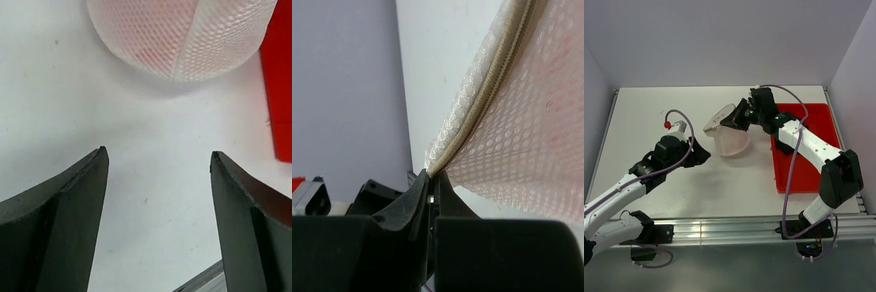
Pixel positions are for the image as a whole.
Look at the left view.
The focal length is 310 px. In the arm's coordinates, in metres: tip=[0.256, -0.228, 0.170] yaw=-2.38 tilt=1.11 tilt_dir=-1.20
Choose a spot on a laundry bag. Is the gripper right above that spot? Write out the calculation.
Laundry bag: pixel (180, 14)
Spot straight below the gripper: (59, 151)
Error right in the image ≈ 0.035 m
Error up in the image ≈ 0.090 m
Image right, in the arm's axes = (cos(yaw), sin(yaw)) = (cos(-2.38), sin(-2.38)) = (-0.724, -0.690)
Image up, in the arm's axes = (-sin(yaw), cos(yaw)) = (0.690, -0.724)
Move = error right × image right + error up × image up = 0.035 × (-0.724, -0.690) + 0.090 × (0.690, -0.724) = (0.037, -0.089) m
New position = tip + move = (0.256, -0.228) + (0.037, -0.089) = (0.293, -0.317) m
Distance to move = √(0.037² + (-0.089)²) = 0.096 m
Lined up (within 0.02 m)? 0.096 ≥ 0.02, so no
